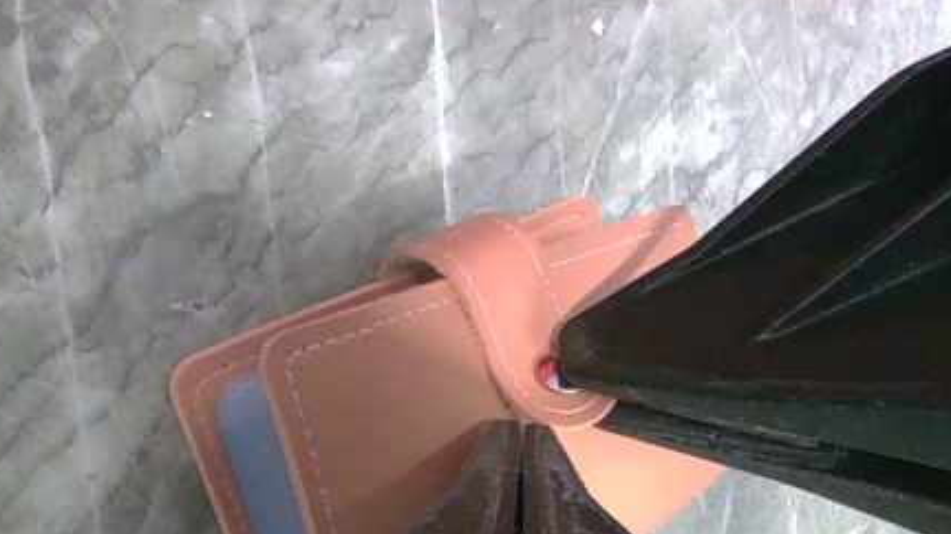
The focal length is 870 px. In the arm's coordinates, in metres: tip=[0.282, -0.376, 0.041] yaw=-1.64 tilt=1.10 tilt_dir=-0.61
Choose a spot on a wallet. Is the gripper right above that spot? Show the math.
Wallet: at (334, 418)
Where the gripper would land: (536, 443)
Gap right in the picture ~ -0.037 m
Gap up in the picture ~ 0.006 m
Picture right, in the arm's axes = (cos(yaw), sin(yaw)) = (cos(-1.64), sin(-1.64)) = (-0.069, -0.998)
Picture up, in the arm's axes = (-sin(yaw), cos(yaw)) = (0.998, -0.069)
Move = gap right * picture right + gap up * picture up = -0.037 * (-0.069, -0.998) + 0.006 * (0.998, -0.069) = (0.009, 0.037) m
New position = tip + move = (0.282, -0.376) + (0.009, 0.037) = (0.291, -0.339) m
Distance to move = sqrt(0.009**2 + 0.037**2) = 0.038 m
Lined up (within 0.02 m)? 0.038 >= 0.02, so no
